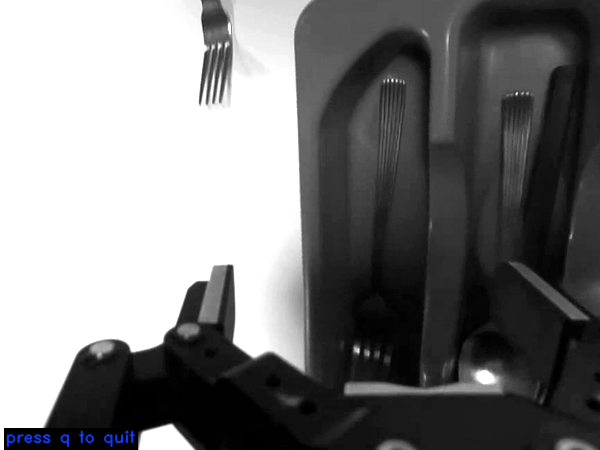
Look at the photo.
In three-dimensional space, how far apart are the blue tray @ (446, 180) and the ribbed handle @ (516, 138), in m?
0.040
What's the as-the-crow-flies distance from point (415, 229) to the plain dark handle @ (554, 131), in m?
0.086
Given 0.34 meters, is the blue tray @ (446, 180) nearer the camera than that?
Yes.
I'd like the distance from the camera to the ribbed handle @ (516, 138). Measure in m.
0.253
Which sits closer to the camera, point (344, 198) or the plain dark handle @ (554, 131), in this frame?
plain dark handle @ (554, 131)
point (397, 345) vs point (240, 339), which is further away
point (240, 339)
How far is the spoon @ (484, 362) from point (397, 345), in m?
0.054
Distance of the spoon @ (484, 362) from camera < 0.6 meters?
Yes.
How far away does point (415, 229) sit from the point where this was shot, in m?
0.283
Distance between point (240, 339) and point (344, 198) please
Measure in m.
0.146
